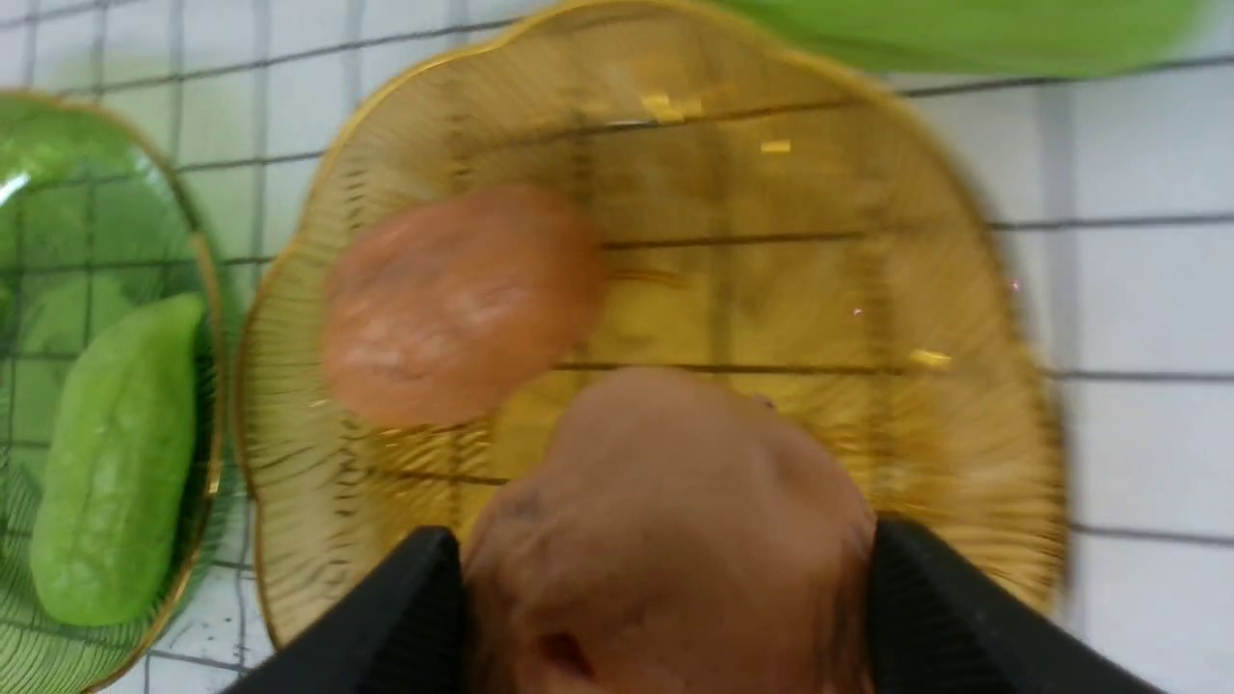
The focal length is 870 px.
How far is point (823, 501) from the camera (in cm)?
11.4
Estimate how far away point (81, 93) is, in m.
0.39
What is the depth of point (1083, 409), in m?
0.23
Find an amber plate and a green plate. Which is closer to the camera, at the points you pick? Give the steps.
Amber plate: pixel (812, 285), depth ~ 25.9 cm
Green plate: pixel (104, 244), depth ~ 37.6 cm
Compare the depths: 25.9 < 37.6
Closer: amber plate
